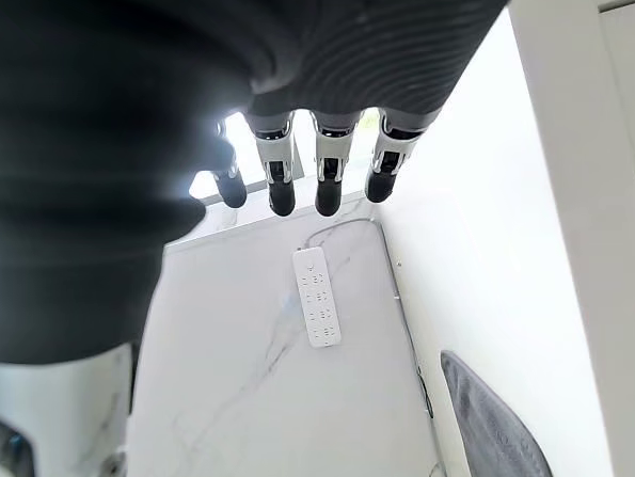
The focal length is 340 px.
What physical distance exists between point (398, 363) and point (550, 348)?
0.602 meters

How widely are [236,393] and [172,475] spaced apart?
28.1cm

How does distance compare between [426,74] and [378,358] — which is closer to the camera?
[426,74]

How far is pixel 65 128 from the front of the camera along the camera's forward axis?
44 mm

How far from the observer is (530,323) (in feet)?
0.769

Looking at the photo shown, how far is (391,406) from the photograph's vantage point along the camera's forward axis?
0.779m

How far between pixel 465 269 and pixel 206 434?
2.578ft

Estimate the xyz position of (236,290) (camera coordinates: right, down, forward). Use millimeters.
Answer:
(-197, 129, 802)

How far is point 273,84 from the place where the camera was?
0.076 m

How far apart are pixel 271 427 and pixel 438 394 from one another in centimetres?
40.6

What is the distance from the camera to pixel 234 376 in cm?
80.4

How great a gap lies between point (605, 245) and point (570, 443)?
125 mm

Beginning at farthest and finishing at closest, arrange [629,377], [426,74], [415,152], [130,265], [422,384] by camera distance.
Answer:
[422,384]
[415,152]
[629,377]
[426,74]
[130,265]

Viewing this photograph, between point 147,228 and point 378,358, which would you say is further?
point 378,358

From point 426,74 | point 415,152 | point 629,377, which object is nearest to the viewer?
point 426,74

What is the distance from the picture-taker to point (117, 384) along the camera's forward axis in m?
0.061

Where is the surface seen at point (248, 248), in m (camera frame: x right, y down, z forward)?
(-0.166, 0.025, 0.797)

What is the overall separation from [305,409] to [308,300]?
27.0cm

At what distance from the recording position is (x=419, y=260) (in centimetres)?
55.6

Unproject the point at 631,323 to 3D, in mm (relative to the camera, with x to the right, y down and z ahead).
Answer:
(176, 48, 195)

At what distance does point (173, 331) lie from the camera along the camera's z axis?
31.90 inches

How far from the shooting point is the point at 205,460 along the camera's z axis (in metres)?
0.813

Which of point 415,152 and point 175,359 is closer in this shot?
point 415,152
